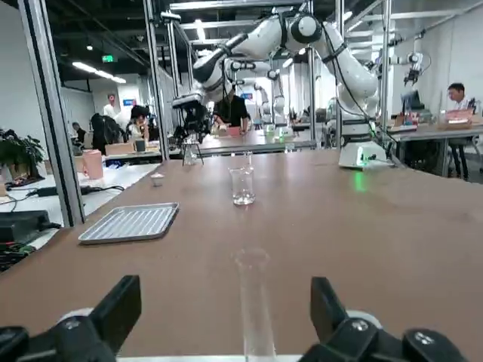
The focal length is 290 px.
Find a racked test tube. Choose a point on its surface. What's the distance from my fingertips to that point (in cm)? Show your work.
Where the fingertips would meet: pixel (227, 280), depth ≈ 15.6 cm
Racked test tube: pixel (252, 302), depth ≈ 40.8 cm
Forward = object depth − fingertip depth = 40.8 − 15.6 = 25.2 cm
Right of the fingertips ≈ 2.2 cm
Down from the fingertips ≈ 11.3 cm
Total distance = √(forward² + right² + down²) = √(25.2² + 2.2² + 11.3²) = 27.7 cm
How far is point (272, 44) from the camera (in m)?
0.990
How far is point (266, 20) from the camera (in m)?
0.986
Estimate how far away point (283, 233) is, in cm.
63.5
